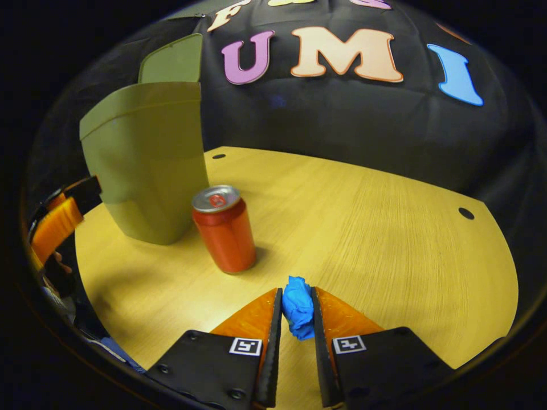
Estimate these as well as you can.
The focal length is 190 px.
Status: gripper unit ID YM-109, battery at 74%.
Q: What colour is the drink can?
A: The drink can is red.
Q: How far is the can at pixel 223,228 from me, looking through this camera? Use a full sentence.
A: By my estimate, the can at pixel 223,228 is 0.186 m from the camera.
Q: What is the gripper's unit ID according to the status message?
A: YM-109
Q: Where along the depth axis is the spot at 401,94, counting from the camera? Use a full sentence.
A: The photo places the spot at 401,94 at a depth of 0.341 m.
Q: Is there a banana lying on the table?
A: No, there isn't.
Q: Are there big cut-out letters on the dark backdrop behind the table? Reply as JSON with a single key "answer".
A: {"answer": "yes"}
